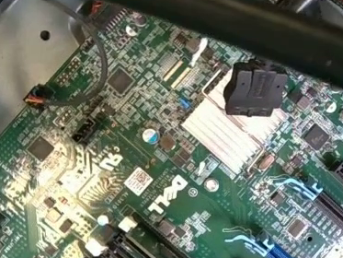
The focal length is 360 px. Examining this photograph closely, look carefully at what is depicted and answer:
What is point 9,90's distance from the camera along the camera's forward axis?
23.3 cm

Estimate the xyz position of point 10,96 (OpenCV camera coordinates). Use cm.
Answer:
(-9.7, -1.9, 23.3)

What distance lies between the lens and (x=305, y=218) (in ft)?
0.670

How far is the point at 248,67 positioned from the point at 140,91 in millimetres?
87

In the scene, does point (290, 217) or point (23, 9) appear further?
point (23, 9)

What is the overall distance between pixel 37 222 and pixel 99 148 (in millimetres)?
55

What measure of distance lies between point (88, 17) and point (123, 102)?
51 mm

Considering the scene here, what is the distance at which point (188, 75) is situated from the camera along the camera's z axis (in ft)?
0.696

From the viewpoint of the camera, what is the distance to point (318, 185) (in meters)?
0.192

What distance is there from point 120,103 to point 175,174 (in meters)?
0.052

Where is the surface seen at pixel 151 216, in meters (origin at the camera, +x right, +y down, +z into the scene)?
(-0.011, 0.051, 0.210)

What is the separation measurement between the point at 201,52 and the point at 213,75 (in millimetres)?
15

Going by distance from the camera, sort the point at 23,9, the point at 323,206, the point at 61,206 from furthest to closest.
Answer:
the point at 23,9 → the point at 61,206 → the point at 323,206

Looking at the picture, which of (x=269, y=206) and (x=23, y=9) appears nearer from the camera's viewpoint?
(x=269, y=206)

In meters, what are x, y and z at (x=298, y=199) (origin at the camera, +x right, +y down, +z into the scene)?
(0.075, 0.041, 0.205)

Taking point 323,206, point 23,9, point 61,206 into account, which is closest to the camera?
point 323,206

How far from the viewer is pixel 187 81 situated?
21.2cm

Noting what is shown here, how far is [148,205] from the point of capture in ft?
0.690

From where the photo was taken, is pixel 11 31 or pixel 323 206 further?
pixel 11 31

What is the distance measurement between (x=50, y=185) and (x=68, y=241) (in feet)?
0.111

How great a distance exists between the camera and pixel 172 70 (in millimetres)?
213

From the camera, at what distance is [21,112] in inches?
8.56

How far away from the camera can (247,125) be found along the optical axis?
20.2 centimetres
